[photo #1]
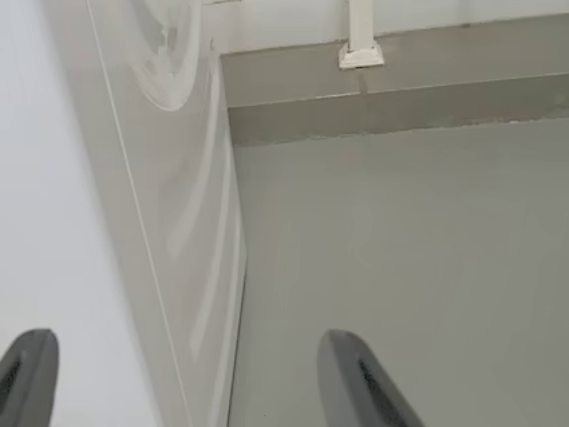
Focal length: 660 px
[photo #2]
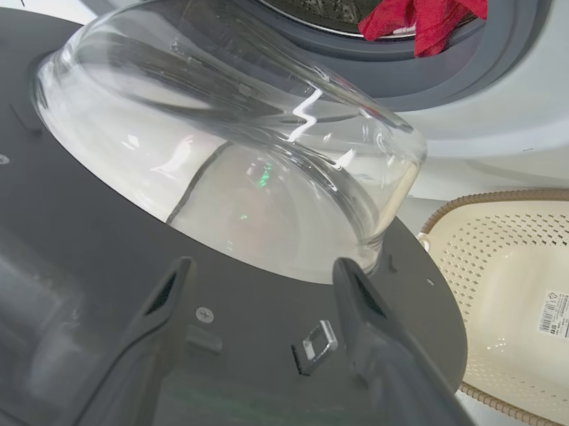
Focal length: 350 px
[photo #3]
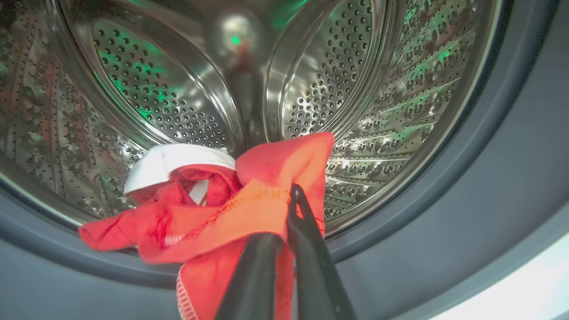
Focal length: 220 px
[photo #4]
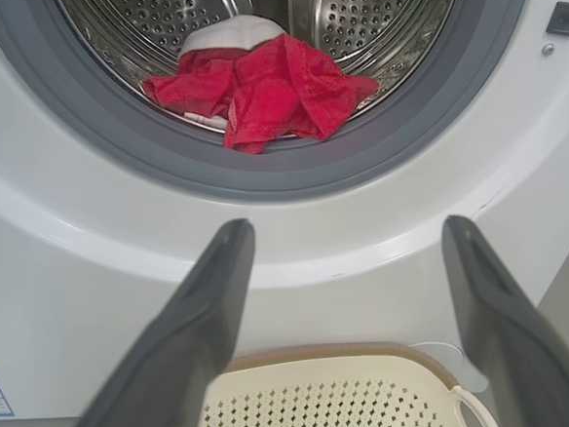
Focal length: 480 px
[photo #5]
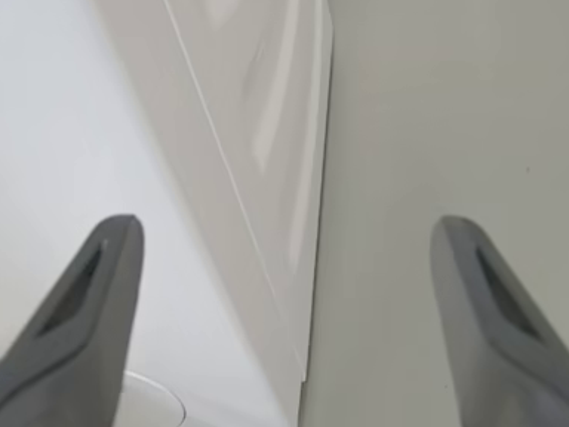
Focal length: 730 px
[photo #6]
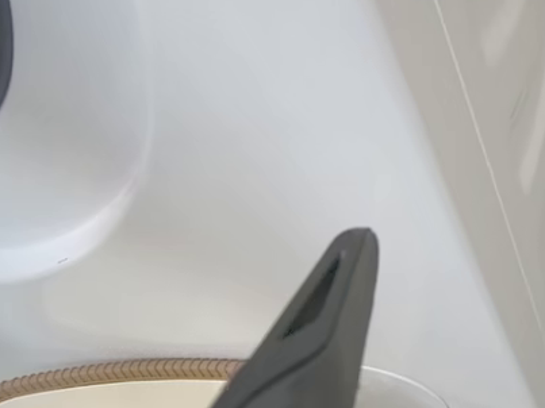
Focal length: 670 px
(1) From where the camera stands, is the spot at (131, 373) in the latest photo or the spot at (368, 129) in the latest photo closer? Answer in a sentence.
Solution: Comparing the spot at (131, 373) in the latest photo with the spot at (368, 129) in the latest photo, the nearer to the camera is the spot at (368, 129) in the latest photo.
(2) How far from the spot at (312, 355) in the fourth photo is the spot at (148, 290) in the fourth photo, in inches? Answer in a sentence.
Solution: Going straight from the spot at (148, 290) in the fourth photo to the spot at (312, 355) in the fourth photo covers 6.5 inches.
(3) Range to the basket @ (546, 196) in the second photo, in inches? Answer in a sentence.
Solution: The basket @ (546, 196) in the second photo appears at a camera distance of 15.8 inches.
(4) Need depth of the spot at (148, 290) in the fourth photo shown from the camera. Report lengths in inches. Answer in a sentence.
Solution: The range from the camera to the spot at (148, 290) in the fourth photo shown is 15.8 inches.
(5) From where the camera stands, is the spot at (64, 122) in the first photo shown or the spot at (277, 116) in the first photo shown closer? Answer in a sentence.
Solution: Out of the spot at (64, 122) in the first photo shown and the spot at (277, 116) in the first photo shown, closest to the camera is the spot at (64, 122) in the first photo shown.
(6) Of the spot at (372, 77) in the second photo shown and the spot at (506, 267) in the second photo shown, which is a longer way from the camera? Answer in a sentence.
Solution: Of the spot at (372, 77) in the second photo shown and the spot at (506, 267) in the second photo shown, the more distant from the viewpoint is the spot at (506, 267) in the second photo shown.
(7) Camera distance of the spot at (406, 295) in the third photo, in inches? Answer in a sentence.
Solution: The camera sees the spot at (406, 295) in the third photo at a depth of 4.8 inches.
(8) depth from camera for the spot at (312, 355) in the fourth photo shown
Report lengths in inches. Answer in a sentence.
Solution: The camera is separated from the spot at (312, 355) in the fourth photo shown by 18.3 inches.
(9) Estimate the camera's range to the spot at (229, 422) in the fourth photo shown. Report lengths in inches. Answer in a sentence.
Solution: The depth of the spot at (229, 422) in the fourth photo shown is 19.0 inches.
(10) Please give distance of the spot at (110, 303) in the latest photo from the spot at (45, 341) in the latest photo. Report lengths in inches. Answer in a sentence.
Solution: Measured in 3D, the distance from the spot at (110, 303) in the latest photo to the spot at (45, 341) in the latest photo is 3.7 inches.
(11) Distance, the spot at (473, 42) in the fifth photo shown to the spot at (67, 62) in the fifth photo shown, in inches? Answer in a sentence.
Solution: The spot at (473, 42) in the fifth photo shown and the spot at (67, 62) in the fifth photo shown are 20.4 inches apart.
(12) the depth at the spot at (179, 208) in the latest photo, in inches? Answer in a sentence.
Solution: The spot at (179, 208) in the latest photo appears at a camera distance of 12.6 inches.
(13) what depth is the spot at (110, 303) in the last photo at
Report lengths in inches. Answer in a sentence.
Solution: The spot at (110, 303) in the last photo appears at a camera distance of 16.4 inches.
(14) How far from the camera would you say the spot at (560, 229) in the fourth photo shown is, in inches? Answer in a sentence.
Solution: The camera is separated from the spot at (560, 229) in the fourth photo shown by 15.3 inches.
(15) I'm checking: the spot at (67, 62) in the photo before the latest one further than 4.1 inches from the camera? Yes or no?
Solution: yes
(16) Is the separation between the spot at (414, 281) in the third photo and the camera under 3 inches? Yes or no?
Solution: no
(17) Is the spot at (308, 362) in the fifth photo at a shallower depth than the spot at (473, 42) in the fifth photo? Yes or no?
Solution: yes
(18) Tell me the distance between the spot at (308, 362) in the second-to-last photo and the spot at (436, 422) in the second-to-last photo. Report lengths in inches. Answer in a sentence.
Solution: The segment joining the spot at (308, 362) in the second-to-last photo and the spot at (436, 422) in the second-to-last photo has a length of 3.5 inches.
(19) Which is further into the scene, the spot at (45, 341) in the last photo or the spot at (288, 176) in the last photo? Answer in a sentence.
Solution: Between the spot at (288, 176) in the last photo and the spot at (45, 341) in the last photo, the one that lies farther from the camera is the spot at (45, 341) in the last photo.
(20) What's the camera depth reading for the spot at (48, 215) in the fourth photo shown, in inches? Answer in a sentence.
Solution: The spot at (48, 215) in the fourth photo shown is at a depth of 14.3 inches.
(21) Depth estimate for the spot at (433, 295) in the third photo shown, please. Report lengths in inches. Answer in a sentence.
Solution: The camera's distance to the spot at (433, 295) in the third photo shown comes out to 4.4 inches.
